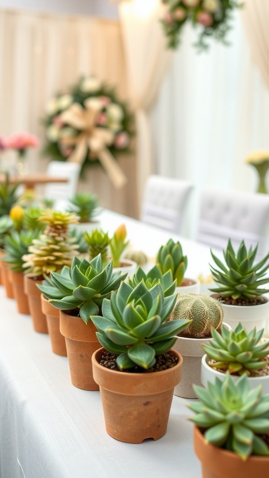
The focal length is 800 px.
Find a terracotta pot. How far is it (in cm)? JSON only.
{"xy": [135, 400], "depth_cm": 93.1}
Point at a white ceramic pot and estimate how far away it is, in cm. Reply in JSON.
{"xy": [190, 363], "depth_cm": 98.6}
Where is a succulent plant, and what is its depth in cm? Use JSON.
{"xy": [137, 325], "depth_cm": 93.0}
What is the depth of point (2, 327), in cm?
112.5
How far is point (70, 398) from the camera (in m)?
0.991
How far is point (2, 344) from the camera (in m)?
1.087
